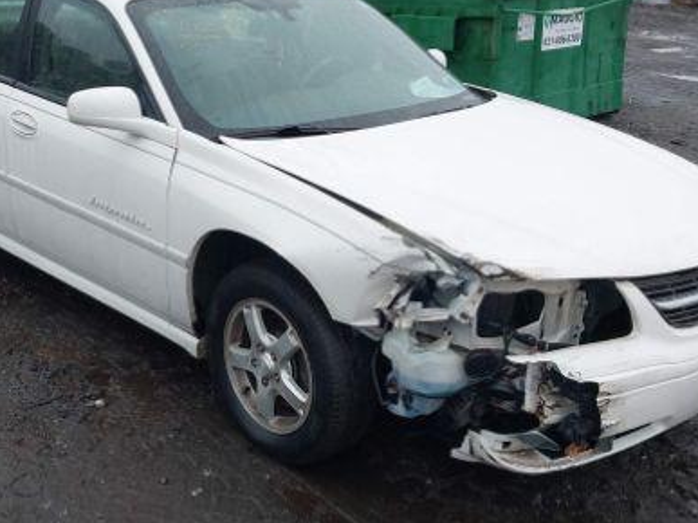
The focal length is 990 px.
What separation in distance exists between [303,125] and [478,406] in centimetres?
130

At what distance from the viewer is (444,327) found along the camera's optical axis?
297 cm

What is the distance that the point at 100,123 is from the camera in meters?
3.58

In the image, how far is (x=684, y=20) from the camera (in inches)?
729

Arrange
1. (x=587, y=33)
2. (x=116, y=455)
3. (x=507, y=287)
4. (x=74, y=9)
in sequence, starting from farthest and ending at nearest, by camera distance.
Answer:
(x=587, y=33) → (x=74, y=9) → (x=116, y=455) → (x=507, y=287)

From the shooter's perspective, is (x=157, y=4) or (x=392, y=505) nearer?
(x=392, y=505)

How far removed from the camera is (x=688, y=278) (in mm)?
3153

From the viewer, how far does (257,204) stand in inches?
127

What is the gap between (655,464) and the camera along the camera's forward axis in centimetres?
359

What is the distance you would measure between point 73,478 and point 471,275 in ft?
5.05

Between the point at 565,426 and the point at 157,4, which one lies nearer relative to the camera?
the point at 565,426

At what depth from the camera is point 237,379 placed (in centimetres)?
356

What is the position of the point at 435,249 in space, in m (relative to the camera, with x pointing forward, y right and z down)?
(2.93, 0.25, -0.03)

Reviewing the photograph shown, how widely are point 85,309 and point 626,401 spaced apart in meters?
2.70

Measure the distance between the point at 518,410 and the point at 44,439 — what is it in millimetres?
1741

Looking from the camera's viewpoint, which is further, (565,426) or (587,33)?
(587,33)

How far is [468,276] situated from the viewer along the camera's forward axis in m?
2.90

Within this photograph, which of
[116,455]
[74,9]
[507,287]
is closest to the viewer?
[507,287]

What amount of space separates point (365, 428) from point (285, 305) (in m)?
0.48

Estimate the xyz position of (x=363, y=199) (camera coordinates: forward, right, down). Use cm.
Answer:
(310, 4, -19)

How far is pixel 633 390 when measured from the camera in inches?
115

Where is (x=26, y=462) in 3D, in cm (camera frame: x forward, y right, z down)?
(343, -113, 70)

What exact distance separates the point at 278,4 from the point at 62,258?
1450mm
